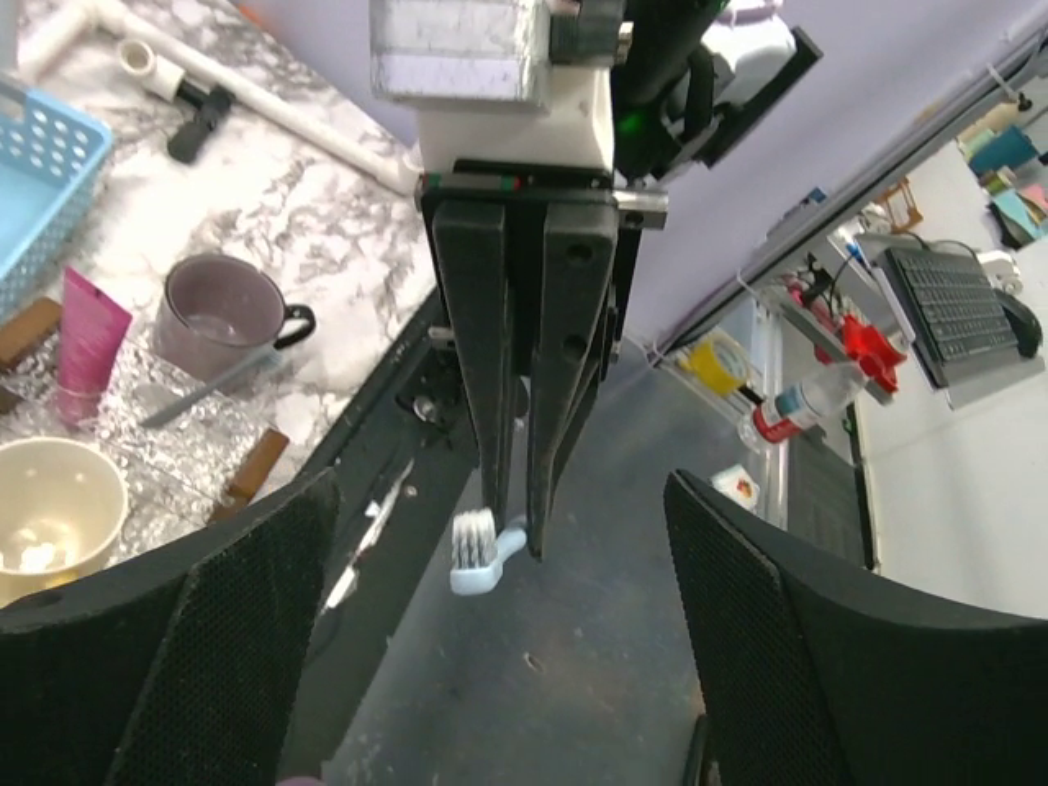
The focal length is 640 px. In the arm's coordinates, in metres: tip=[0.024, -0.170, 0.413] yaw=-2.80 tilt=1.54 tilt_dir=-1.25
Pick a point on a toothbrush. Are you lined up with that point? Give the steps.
Toothbrush: at (478, 552)
Spot straight below the gripper: (175, 745)
Error right in the image: about -0.002 m
Error up in the image: about -0.016 m (measured in the arm's xy plane; from this camera angle, the point appears above the landing spot)
Image right, in the arm's axes = (cos(yaw), sin(yaw)) = (cos(-2.80), sin(-2.80)) = (-0.942, -0.335)
Image up, in the arm's axes = (-sin(yaw), cos(yaw)) = (0.335, -0.942)
Move = error right * image right + error up * image up = -0.002 * (-0.942, -0.335) + (-0.016) * (0.335, -0.942) = (-0.003, 0.016) m
Target = tip + move = (0.024, -0.170) + (-0.003, 0.016) = (0.021, -0.154) m
Distance to move = sqrt((-0.003)^2 + 0.016^2) = 0.016 m
Lined up (within 0.02 m)? 0.016 < 0.02, so yes
